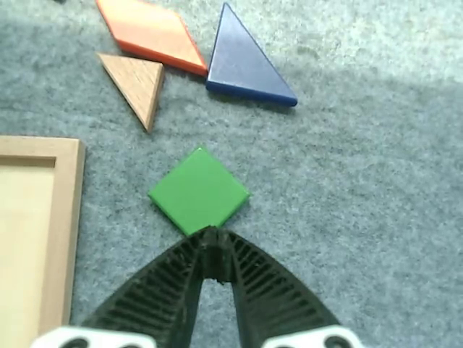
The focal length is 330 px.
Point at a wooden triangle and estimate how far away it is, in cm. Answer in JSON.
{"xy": [138, 80], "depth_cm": 16.4}
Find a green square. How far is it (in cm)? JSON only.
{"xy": [199, 190], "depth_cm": 15.7}
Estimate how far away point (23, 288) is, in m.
0.151
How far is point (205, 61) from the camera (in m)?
0.177
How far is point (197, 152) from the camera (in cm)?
16.0
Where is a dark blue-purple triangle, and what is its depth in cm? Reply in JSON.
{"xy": [242, 65], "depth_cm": 16.8}
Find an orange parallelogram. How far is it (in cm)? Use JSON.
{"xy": [153, 32], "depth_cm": 16.9}
